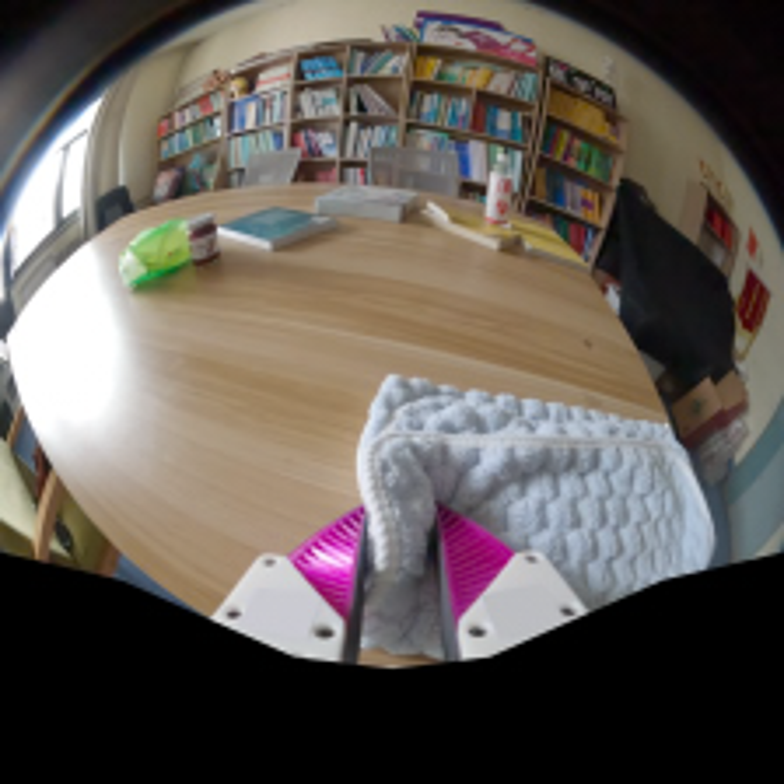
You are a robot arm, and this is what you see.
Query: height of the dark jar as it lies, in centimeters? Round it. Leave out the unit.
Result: 9
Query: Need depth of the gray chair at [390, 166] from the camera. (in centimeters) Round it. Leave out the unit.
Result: 120
